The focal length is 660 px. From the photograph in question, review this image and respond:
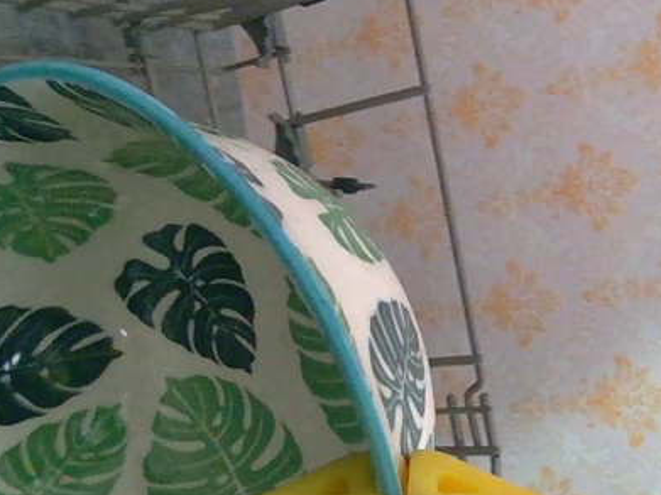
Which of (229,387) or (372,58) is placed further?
(372,58)

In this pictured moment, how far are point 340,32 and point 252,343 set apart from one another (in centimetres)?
39.8

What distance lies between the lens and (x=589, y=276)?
42.5 cm

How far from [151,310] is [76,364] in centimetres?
2.1

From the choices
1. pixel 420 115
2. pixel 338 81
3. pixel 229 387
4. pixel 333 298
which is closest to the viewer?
pixel 333 298

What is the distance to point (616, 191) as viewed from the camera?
0.414m

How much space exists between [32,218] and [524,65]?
369 millimetres

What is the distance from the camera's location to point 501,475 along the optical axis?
1.516 ft

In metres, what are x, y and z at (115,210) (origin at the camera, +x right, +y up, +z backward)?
(-0.047, 0.008, -0.153)

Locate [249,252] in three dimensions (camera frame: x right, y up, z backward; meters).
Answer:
(-0.018, -0.001, -0.150)

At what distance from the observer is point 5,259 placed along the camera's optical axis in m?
0.152

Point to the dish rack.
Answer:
(430, 108)

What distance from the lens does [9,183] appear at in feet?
0.463

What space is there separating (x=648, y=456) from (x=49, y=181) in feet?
1.334

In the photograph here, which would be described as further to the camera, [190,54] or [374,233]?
[374,233]

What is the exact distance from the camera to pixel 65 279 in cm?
16.0

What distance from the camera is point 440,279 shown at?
47.7 cm

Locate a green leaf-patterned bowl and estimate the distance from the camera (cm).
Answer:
[110,345], 16.6 cm

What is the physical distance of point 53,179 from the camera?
14.3 centimetres
